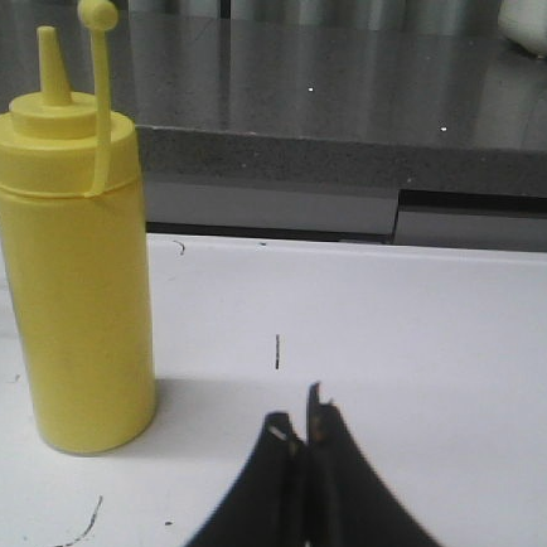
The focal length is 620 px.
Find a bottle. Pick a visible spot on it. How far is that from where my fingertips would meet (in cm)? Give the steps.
Where the fingertips would meet: pixel (308, 458), depth ≈ 11.7 cm
Bottle: pixel (64, 177), depth ≈ 24.2 cm
Forward = object depth - fingertip depth = 24.2 - 11.7 = 12.5 cm
Right of the fingertips ≈ -9.1 cm
Down from the fingertips ≈ -7.5 cm
Total distance = √(forward² + right² + down²) = √(12.5² + (-9.1)² + (-7.5)²) = 17.2 cm
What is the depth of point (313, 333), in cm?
42.6
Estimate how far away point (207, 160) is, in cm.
50.0
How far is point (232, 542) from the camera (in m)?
0.072
